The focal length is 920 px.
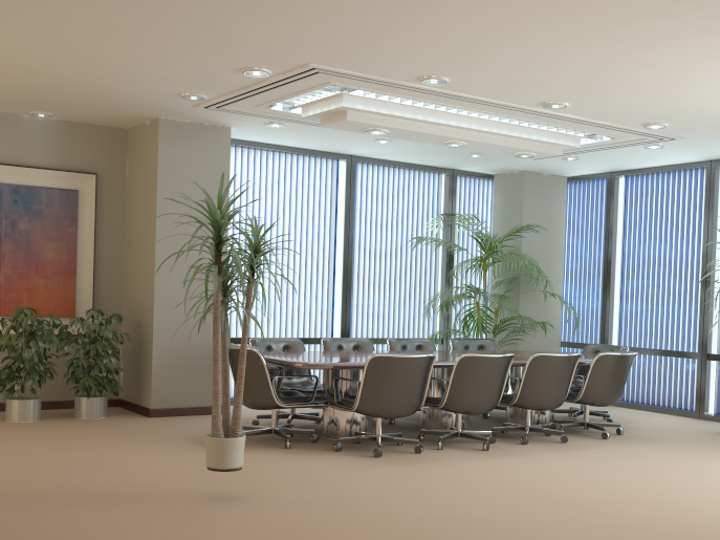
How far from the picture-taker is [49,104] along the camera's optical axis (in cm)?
905

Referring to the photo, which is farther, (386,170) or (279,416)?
(386,170)

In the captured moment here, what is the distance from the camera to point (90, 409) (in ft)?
30.0

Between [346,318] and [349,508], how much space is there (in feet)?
19.3

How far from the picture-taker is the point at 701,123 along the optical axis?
8.67 m

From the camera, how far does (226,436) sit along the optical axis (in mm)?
5829

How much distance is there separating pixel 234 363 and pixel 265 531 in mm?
2976

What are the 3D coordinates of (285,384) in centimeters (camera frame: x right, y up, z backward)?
(-74, -115, -923)

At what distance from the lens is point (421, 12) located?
5.68 meters

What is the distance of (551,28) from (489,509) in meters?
3.05

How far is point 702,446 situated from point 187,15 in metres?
6.06

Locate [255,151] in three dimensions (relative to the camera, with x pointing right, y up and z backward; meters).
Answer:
(-1.22, 1.38, -10.96)

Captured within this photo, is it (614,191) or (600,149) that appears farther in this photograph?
(614,191)

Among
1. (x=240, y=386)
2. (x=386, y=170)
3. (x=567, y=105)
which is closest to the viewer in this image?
(x=240, y=386)

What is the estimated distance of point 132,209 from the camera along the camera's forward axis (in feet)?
33.0

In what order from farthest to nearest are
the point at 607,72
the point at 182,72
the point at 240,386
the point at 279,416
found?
the point at 279,416, the point at 182,72, the point at 607,72, the point at 240,386

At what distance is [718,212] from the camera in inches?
425

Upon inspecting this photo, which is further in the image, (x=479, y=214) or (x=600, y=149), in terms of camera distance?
(x=479, y=214)

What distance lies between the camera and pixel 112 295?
10.1m

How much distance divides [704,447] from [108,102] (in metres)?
6.48

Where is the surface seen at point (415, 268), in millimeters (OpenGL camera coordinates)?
(737, 10, -12244)

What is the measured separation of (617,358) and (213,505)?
15.5ft

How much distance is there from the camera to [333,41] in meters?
6.41
